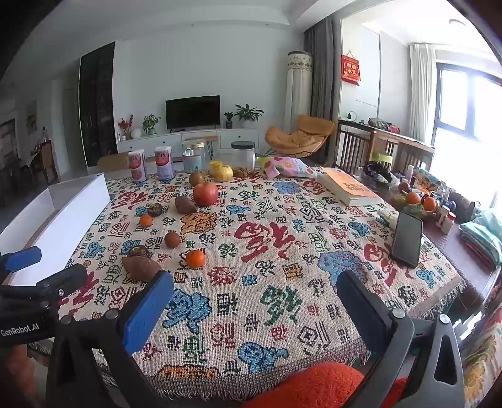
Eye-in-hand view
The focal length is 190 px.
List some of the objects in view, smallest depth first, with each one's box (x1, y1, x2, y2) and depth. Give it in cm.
1. black smartphone: [391, 212, 423, 268]; 33.1 cm
2. red apple: [193, 181, 218, 207]; 46.7 cm
3. orange book: [318, 168, 381, 206]; 52.0 cm
4. pink white canister: [154, 146, 174, 181]; 59.3 cm
5. pink white canister: [128, 149, 147, 183]; 59.6 cm
6. yellow fruit: [213, 165, 233, 182]; 61.3 cm
7. clear jar: [182, 140, 206, 173]; 62.6 cm
8. clear jar: [231, 141, 255, 170]; 64.5 cm
9. pink plastic bag: [257, 156, 317, 179]; 65.0 cm
10. red apple: [398, 182, 411, 193]; 70.8 cm
11. tan leather chair: [265, 115, 336, 158]; 226.2 cm
12. black television: [165, 95, 220, 130]; 261.5 cm

